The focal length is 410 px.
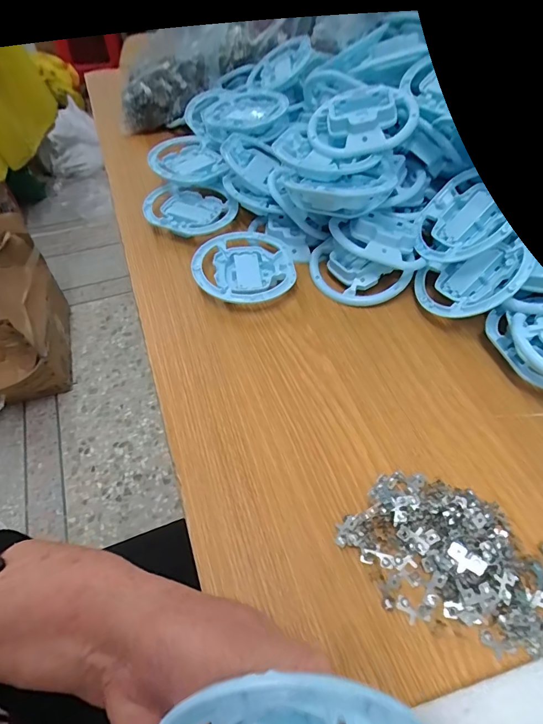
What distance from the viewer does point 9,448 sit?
116.6 centimetres

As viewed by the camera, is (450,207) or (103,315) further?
(103,315)

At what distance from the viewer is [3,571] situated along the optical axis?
8.65 inches

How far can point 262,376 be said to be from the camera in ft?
1.17

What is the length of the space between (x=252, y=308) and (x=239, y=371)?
7.4 centimetres

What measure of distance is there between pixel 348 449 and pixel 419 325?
15.5 centimetres

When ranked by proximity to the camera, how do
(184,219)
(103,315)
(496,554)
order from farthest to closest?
(103,315) > (184,219) > (496,554)

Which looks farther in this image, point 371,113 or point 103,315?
point 103,315

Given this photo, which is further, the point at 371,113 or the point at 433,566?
the point at 371,113

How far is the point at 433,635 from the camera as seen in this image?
0.24 metres

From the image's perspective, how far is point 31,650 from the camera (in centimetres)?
20.6

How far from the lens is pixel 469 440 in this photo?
0.33 metres

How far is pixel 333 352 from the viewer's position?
37.6cm

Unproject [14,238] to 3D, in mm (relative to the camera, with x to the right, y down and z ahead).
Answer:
(-849, -408, 1355)

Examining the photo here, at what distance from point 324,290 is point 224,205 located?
0.17 metres

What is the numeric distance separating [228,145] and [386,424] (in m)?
0.36

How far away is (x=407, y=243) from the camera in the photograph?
1.311 ft

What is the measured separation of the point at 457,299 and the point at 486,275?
1.36 inches

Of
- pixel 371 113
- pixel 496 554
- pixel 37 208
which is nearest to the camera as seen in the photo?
pixel 496 554

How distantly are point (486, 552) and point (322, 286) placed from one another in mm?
271

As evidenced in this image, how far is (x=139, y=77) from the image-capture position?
22.96 inches

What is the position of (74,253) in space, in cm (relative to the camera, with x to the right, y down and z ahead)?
(-97.2, -53.6, 202.4)

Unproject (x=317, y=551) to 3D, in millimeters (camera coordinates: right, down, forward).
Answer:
(30, 125, 271)
